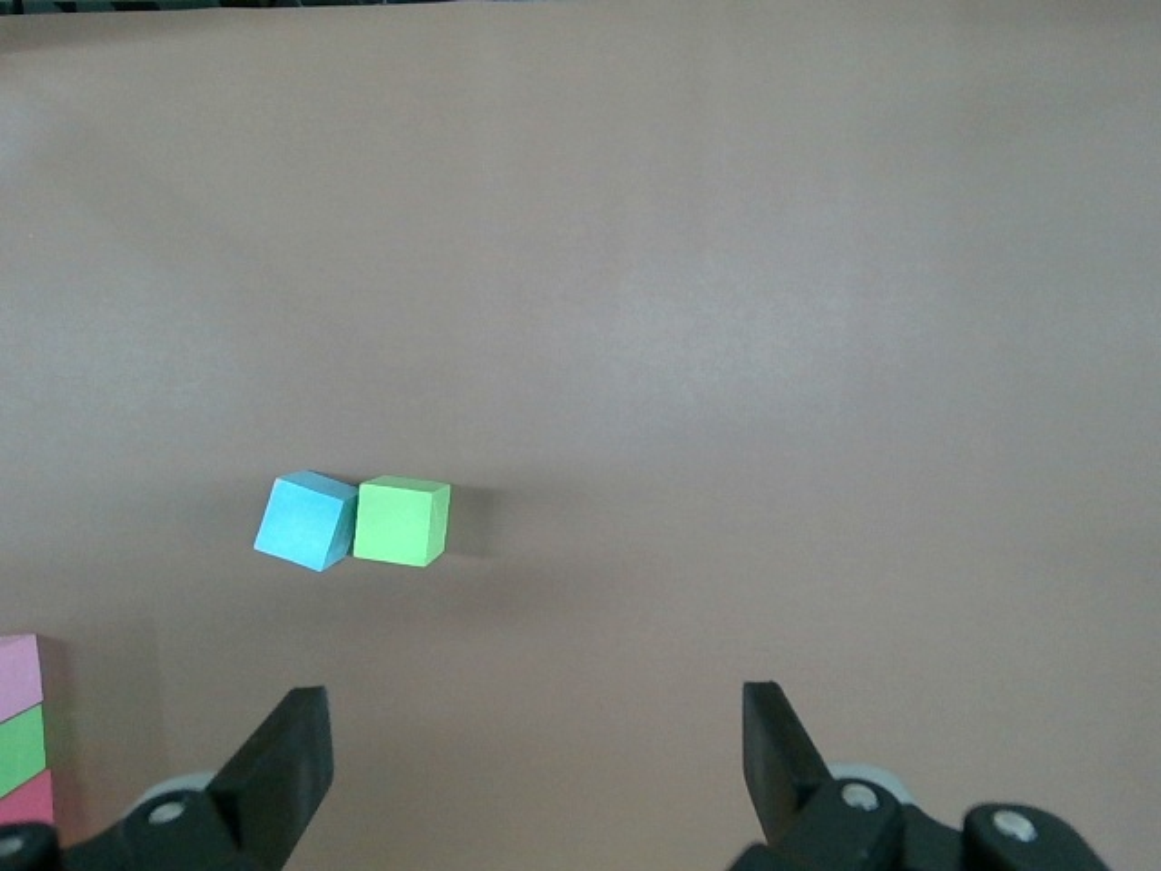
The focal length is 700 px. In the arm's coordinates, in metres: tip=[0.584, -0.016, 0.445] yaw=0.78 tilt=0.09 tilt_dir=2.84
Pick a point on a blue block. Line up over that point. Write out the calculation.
Blue block: at (309, 521)
Going straight down, the gripper lands at: (588, 485)
Error right in the picture ≈ -0.223 m
Error up in the picture ≈ -0.020 m
Picture right, in the arm's axes = (cos(yaw), sin(yaw)) = (cos(0.78), sin(0.78)) = (0.711, 0.703)
Picture up, in the arm's axes = (-sin(yaw), cos(yaw)) = (-0.703, 0.711)
Move = error right * picture right + error up * picture up = -0.223 * (0.711, 0.703) + (-0.020) * (-0.703, 0.711) = (-0.144, -0.171) m
Target = tip + move = (0.584, -0.016) + (-0.144, -0.171) = (0.440, -0.187) m
Distance to move = sqrt((-0.144)^2 + (-0.171)^2) = 0.224 m
Lined up before the move (within 0.02 m)? 0.224 >= 0.02, so no
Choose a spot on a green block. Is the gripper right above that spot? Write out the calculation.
Green block: at (401, 521)
Going straight down, the gripper lands at: (588, 485)
Error right in the picture ≈ -0.147 m
Error up in the picture ≈ -0.021 m
Picture right, in the arm's axes = (cos(yaw), sin(yaw)) = (cos(0.78), sin(0.78)) = (0.711, 0.703)
Picture up, in the arm's axes = (-sin(yaw), cos(yaw)) = (-0.703, 0.711)
Move = error right * picture right + error up * picture up = -0.147 * (0.711, 0.703) + (-0.021) * (-0.703, 0.711) = (-0.090, -0.118) m
Target = tip + move = (0.584, -0.016) + (-0.090, -0.118) = (0.494, -0.134) m
Distance to move = sqrt((-0.090)^2 + (-0.118)^2) = 0.148 m
Lined up (within 0.02 m)? 0.148 >= 0.02, so no
